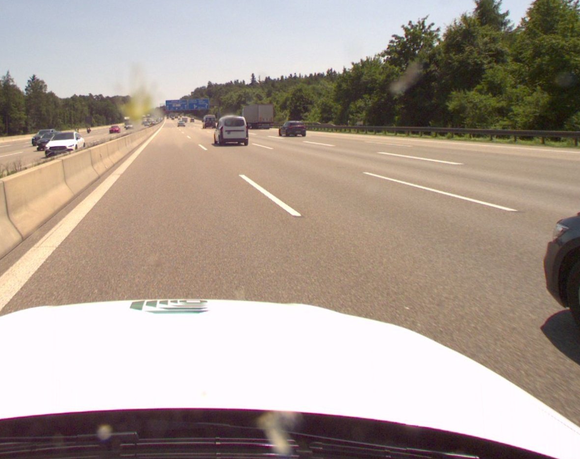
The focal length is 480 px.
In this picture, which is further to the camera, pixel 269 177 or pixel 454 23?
pixel 454 23

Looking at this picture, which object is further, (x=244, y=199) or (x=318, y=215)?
(x=244, y=199)

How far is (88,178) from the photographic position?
433 inches

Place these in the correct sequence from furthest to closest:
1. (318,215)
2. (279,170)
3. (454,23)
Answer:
(454,23) → (279,170) → (318,215)

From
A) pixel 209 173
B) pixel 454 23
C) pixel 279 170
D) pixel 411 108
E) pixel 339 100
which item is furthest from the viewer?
pixel 339 100

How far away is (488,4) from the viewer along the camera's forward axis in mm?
57228

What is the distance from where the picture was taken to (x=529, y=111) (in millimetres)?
36503

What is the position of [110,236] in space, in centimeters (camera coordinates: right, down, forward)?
(-235, 15, 612)

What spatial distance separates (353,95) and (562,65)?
113 ft

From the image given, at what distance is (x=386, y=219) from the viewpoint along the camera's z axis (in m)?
7.98

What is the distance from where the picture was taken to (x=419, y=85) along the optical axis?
4938 cm

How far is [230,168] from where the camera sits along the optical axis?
1522 cm

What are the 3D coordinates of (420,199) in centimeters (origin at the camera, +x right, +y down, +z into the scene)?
(234, -64, 1005)

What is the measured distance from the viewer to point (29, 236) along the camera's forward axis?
230 inches

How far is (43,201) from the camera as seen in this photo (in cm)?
715

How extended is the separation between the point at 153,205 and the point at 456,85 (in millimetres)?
42921

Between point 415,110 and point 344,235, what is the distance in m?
47.1

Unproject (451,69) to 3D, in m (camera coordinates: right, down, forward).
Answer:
(14.57, -14.75, 47.48)

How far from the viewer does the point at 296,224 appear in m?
7.37

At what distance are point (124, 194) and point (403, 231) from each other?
5.50 metres

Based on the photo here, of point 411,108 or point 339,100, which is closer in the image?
point 411,108

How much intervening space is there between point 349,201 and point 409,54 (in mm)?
52167

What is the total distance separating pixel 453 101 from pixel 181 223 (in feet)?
137
